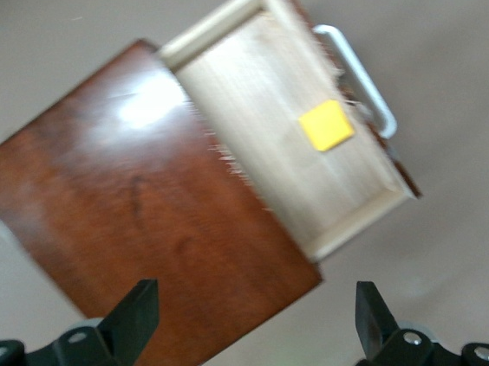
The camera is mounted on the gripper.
1. Estimate the left/right move needed to align the gripper with the handle. (Unit: centimeters) Format: JSON Use signs: + is left.
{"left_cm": -11.5}
2. How much more must the gripper move forward for its fingers to be level with the handle? (Unit: centimeters) Format: JSON
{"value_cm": 29.0}
3. how much to move the arm left or right and up or down so it lines up with the block
(Unit: centimeters) Format: JSON Use signs: + is left and down.
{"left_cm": -7.1, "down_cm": -8.7}
4. whats the distance gripper tips -> the box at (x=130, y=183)
(Unit: centimeters) Format: JSON
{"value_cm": 26.2}
5. Going 56 cm along the direction the fingers point: short of the block still? Format: JSON
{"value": false}
6. Vertical offset of the drawer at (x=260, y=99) w.r.t. gripper axis, gripper frame. (Unit: centimeters) Format: JSON Positive means down.
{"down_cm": -12.2}
7. Along the line the hand is pointing, how far ahead of the fingertips does the drawer lie? (Unit: centimeters) Format: JSON
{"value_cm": 30.3}
